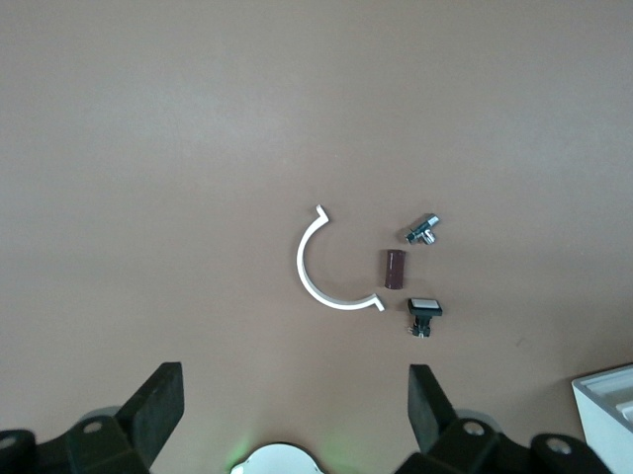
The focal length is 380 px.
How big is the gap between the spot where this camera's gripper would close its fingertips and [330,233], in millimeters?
472

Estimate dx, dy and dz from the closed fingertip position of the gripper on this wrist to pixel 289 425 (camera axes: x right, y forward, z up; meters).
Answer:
(-0.045, 0.531, -0.273)

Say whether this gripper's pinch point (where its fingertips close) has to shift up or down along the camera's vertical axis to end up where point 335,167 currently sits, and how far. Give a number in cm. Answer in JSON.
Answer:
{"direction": "up", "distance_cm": 18.0}

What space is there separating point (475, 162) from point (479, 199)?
0.196 ft

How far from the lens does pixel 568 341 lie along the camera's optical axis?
642 mm

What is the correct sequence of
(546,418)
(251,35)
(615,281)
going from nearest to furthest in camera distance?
(251,35), (615,281), (546,418)

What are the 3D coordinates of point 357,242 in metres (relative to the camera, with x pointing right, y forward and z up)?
(0.062, 0.630, -0.002)

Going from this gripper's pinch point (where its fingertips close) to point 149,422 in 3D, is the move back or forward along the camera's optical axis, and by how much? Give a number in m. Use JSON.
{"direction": "back", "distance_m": 0.043}

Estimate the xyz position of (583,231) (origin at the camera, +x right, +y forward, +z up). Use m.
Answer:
(0.423, 0.610, 0.016)

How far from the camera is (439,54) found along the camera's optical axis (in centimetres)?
57.4

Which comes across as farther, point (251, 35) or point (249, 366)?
point (249, 366)

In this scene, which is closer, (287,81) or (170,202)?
(287,81)

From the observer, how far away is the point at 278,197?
0.623m

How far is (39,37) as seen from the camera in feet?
1.958

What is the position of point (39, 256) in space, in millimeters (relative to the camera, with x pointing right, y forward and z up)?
(-488, 661, -26)

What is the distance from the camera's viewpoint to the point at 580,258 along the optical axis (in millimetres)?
617

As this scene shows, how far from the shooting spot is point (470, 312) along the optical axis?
642 millimetres

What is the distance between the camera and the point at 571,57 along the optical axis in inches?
22.26

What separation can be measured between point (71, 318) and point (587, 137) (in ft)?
2.988

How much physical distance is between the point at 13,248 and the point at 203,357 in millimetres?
380

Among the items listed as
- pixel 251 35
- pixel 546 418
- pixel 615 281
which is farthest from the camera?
pixel 546 418

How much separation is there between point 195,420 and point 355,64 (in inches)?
26.58

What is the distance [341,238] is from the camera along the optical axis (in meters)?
0.630

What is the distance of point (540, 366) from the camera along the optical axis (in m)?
0.653

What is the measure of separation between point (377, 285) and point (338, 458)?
0.339 m

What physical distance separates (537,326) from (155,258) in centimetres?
65.6
